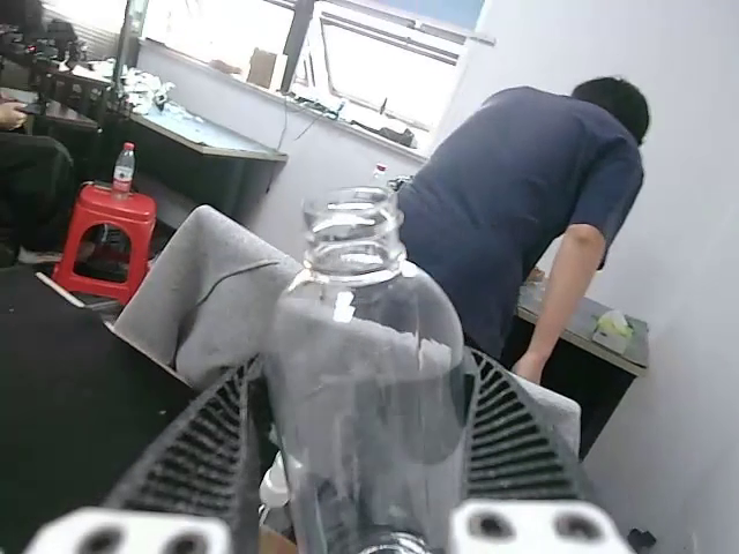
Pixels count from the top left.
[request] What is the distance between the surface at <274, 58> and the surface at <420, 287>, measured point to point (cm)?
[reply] 277.9 centimetres or so.
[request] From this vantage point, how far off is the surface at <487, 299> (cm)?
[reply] Roughly 99.7 centimetres.
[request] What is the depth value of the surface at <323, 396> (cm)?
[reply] Depth: 11.7 centimetres.
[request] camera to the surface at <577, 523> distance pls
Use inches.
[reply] Around 3.1 inches.
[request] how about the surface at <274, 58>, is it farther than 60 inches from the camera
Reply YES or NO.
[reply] YES.
